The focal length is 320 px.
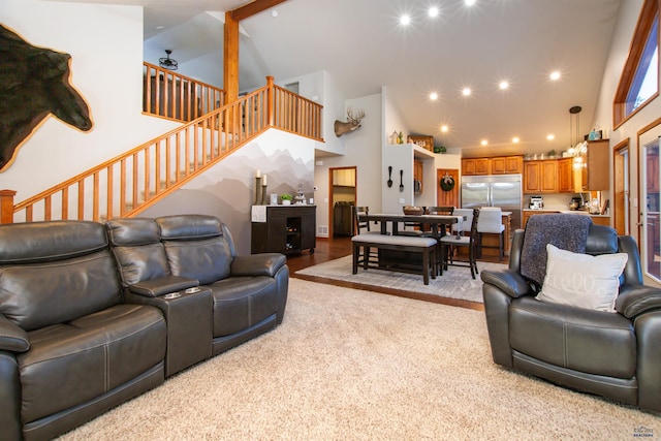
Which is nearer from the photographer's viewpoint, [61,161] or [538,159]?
[61,161]

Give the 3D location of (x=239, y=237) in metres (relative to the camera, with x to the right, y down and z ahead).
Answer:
(-1.64, 0.30, 5.77)

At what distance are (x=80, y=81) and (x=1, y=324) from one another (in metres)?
4.26

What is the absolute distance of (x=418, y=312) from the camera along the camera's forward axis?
3064 mm

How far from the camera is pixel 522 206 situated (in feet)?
28.7

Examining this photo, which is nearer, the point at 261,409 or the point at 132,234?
the point at 261,409

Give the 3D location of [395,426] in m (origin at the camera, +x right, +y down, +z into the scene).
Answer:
(0.31, 0.97, 1.52)

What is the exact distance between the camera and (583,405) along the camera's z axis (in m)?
1.68

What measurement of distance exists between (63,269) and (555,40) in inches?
290

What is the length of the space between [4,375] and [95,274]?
2.85 feet

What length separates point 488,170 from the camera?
9109 mm

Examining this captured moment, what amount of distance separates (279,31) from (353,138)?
9.78ft

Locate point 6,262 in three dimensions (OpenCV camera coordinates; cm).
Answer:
(-175, 23, 174)

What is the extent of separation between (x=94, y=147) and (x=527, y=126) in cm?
867

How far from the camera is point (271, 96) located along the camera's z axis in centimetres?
621

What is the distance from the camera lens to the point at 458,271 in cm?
486

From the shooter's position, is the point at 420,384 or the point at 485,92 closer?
the point at 420,384

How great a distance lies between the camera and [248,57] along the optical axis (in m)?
7.80

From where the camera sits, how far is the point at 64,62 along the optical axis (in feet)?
13.6

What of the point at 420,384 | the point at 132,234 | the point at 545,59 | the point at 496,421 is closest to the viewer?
the point at 496,421

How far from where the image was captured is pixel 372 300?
345 cm

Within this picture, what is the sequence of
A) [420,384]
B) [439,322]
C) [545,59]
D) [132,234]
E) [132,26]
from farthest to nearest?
[545,59], [132,26], [439,322], [132,234], [420,384]

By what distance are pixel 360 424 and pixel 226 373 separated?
92 centimetres
